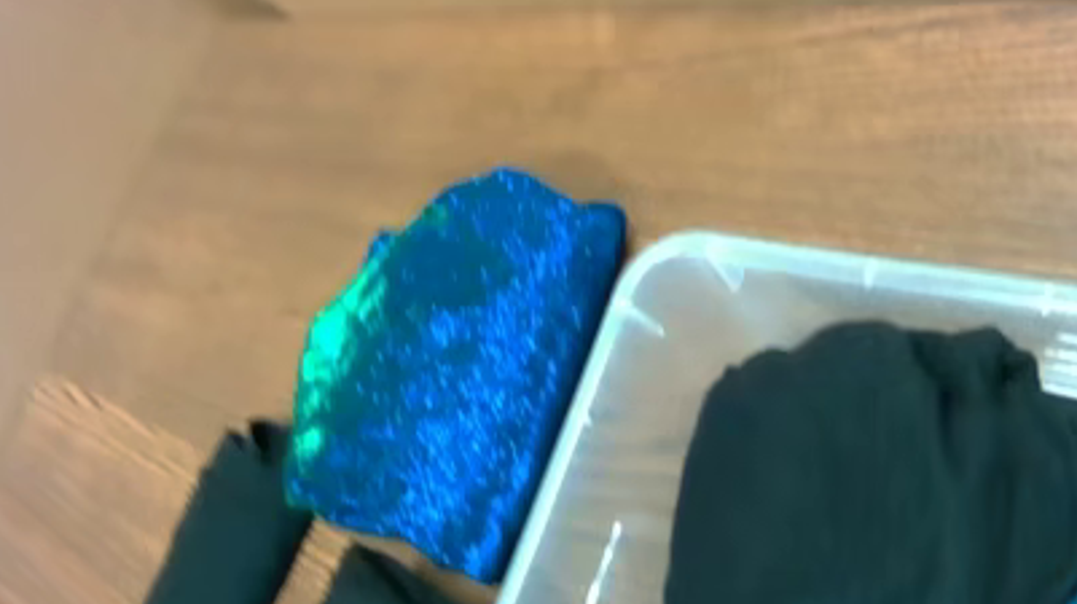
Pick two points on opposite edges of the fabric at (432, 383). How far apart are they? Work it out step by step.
Physical size: about 20.5 cm
Opposite edges: (376, 532), (512, 173)
Size in the image = sqrt((512 - 376)^2 + (532 - 173)^2) = 384 px
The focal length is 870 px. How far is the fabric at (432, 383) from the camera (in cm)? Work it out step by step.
Distance = focal length * physical size / size in the image = 870 * 20.5 / 384 = 46.4 cm
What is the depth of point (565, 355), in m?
0.452
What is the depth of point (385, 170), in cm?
63.4
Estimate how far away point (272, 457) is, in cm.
52.6
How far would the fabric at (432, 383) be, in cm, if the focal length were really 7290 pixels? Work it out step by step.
Distance = focal length * physical size / size in the image = 7290 * 20.5 / 384 = 389.2 cm
